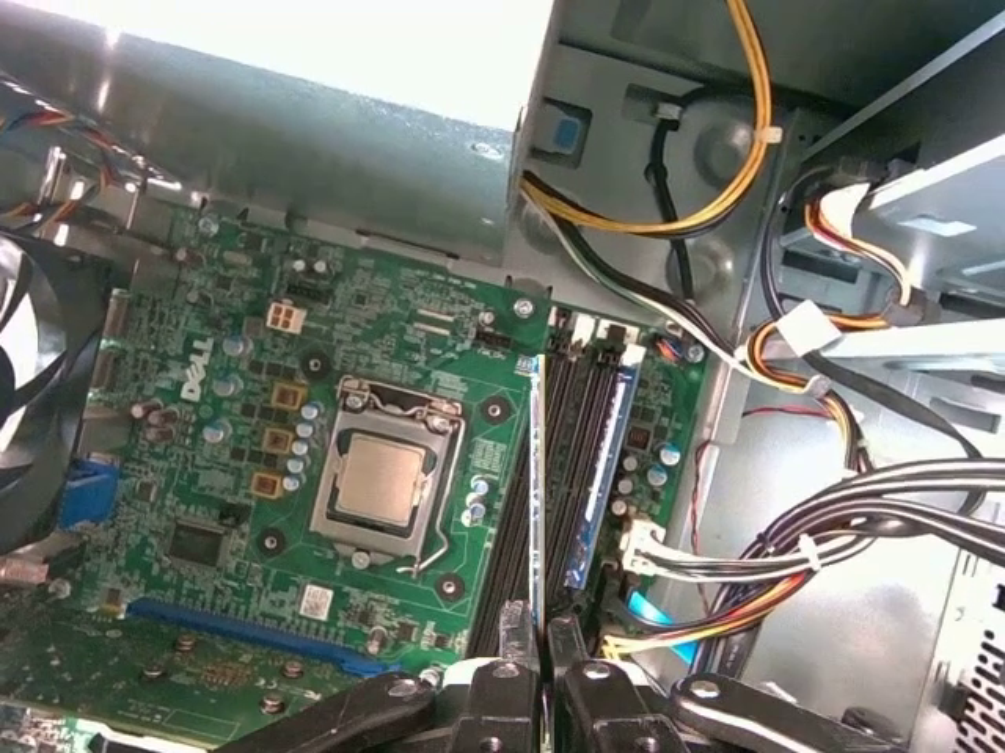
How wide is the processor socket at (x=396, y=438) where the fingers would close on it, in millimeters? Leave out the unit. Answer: 50
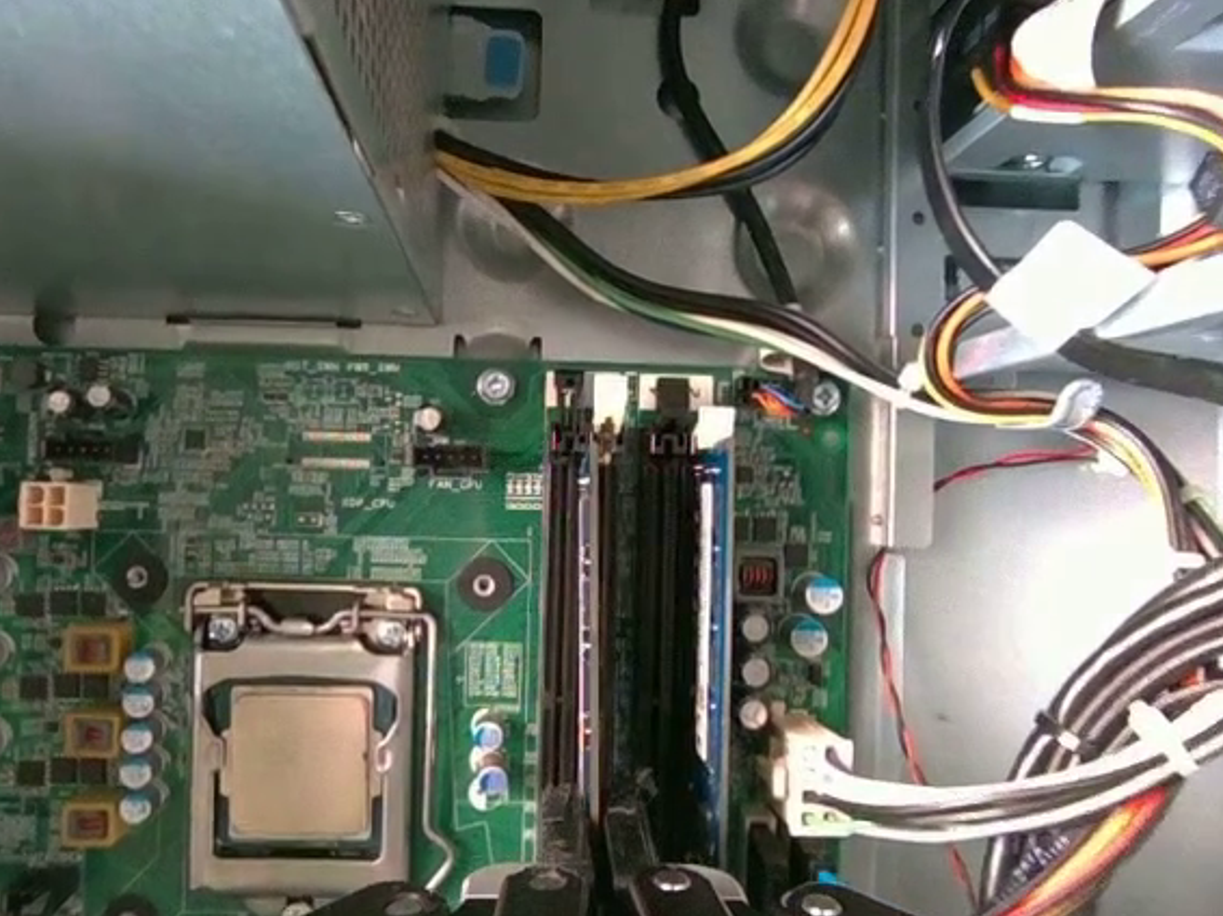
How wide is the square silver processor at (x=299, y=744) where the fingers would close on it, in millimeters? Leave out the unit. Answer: 31
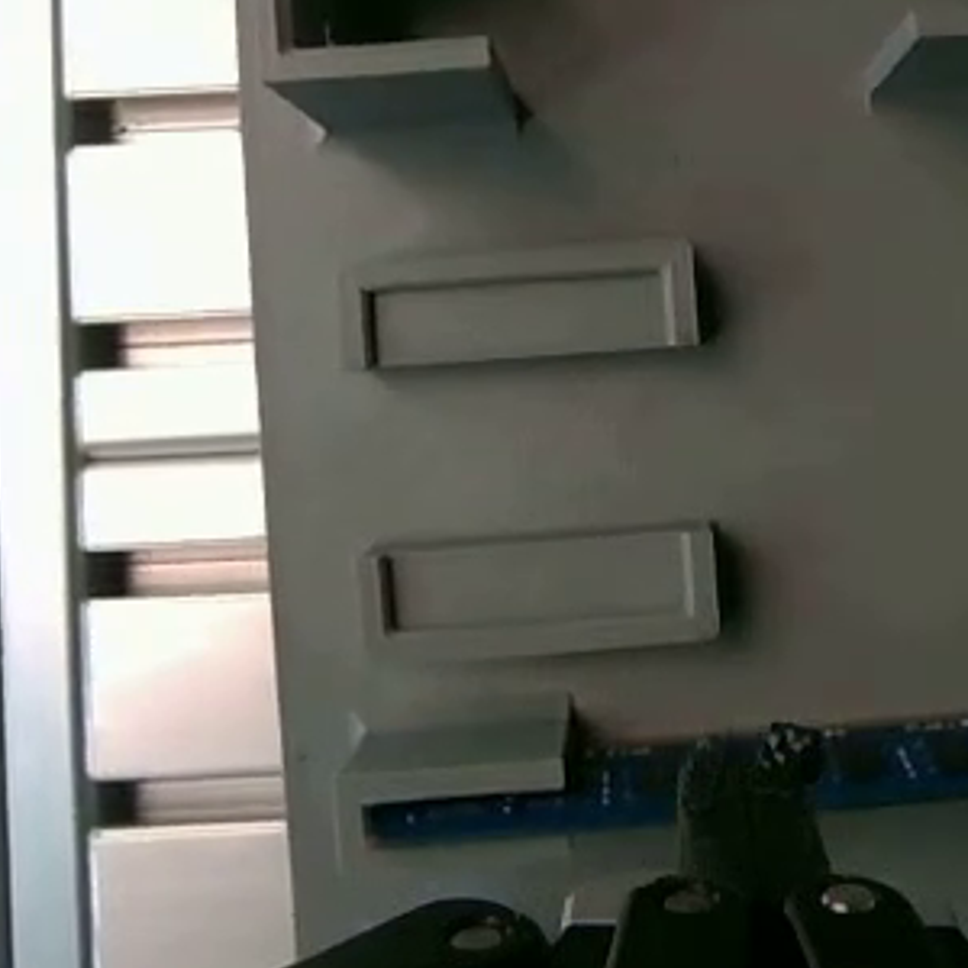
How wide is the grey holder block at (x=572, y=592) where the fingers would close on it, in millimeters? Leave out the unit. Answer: 19
